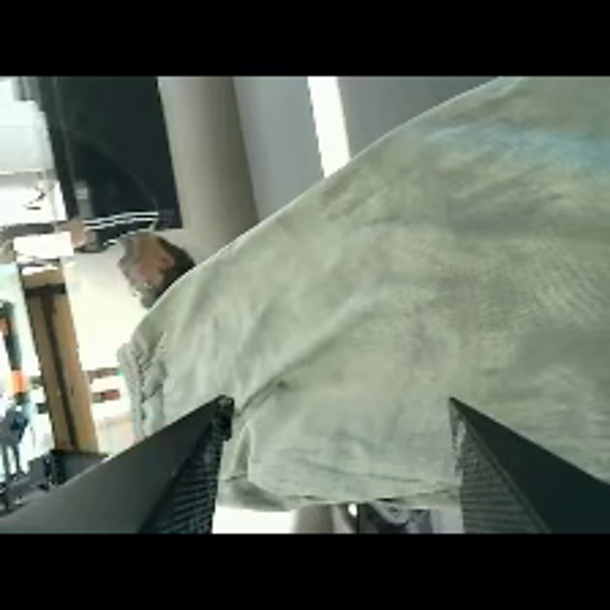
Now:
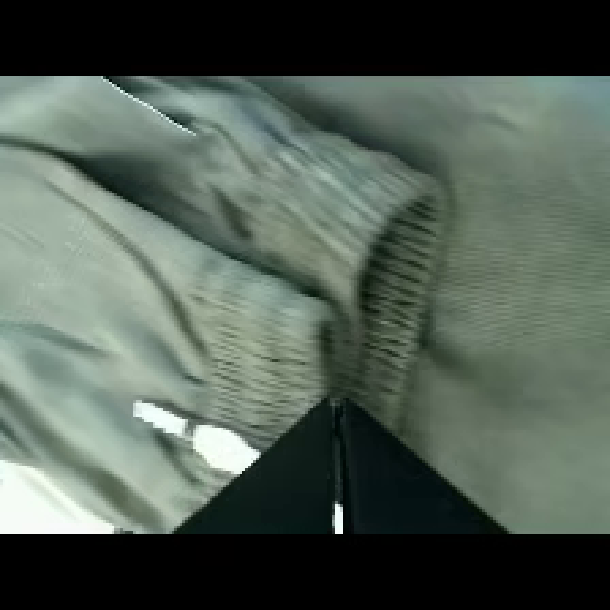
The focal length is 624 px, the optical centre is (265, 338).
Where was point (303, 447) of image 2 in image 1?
on the gripper
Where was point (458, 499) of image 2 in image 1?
on the gripper
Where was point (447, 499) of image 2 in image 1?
on the gripper
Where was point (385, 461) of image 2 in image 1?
on the gripper
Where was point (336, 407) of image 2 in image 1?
on the gripper
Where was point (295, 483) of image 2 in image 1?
on the gripper
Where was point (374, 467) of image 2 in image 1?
on the gripper
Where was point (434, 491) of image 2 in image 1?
on the gripper
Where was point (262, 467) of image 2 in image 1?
on the gripper
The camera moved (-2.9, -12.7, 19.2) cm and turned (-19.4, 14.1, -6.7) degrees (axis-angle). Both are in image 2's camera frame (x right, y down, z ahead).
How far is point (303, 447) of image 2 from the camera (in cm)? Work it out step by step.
Match in image 1: it moves with the camera, so can't triangulate
Estimated depth ~ 13.1 cm
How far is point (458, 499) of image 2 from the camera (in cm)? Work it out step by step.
Match in image 1: it moves with the camera, so can't triangulate
Estimated depth ~ 10.9 cm
